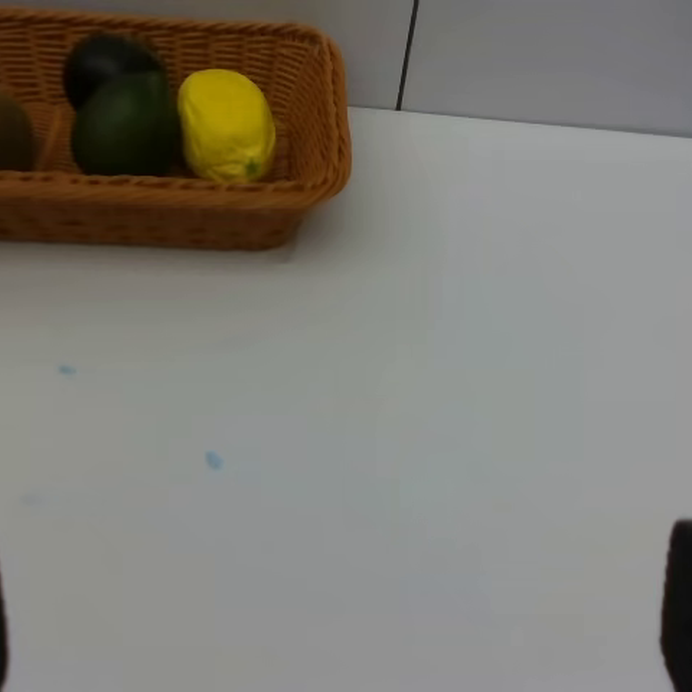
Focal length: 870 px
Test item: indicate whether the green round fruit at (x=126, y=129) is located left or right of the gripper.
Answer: left
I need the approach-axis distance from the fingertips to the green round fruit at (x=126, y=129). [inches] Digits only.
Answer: 17.2
